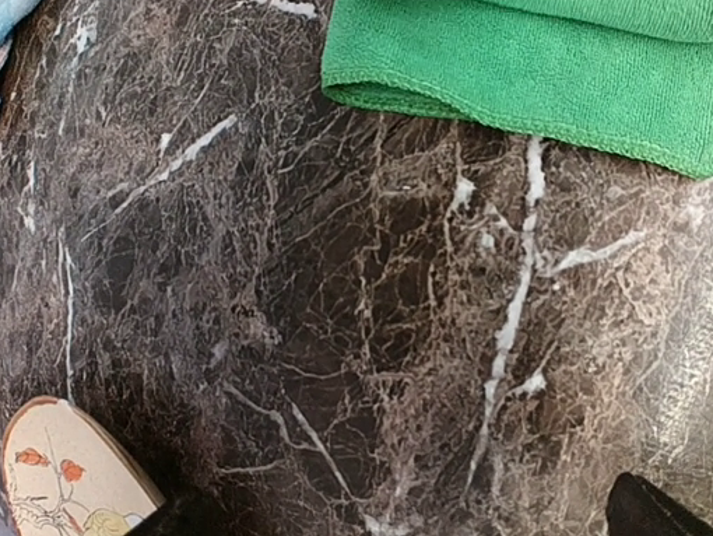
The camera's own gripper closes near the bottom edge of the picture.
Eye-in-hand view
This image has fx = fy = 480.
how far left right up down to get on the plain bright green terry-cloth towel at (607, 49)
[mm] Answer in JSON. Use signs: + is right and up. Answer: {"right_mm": 66, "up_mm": 94}
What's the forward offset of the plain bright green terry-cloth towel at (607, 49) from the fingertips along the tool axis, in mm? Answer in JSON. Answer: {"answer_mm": 97}
